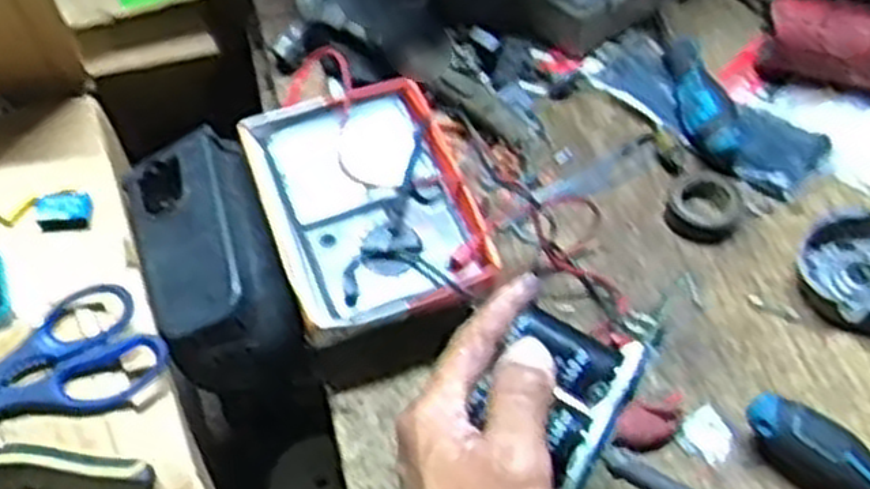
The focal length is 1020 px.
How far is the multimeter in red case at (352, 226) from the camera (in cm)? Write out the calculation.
Edges: (325, 97), (403, 320)
True size: about 15.6 cm
Size in pixels = sqrt((403 - 325)^2 + (320 - 97)^2) = 236 px
Distance from the camera = focal length * true size / size in pixels = 1020 * 15.6 / 236 = 67.4 cm
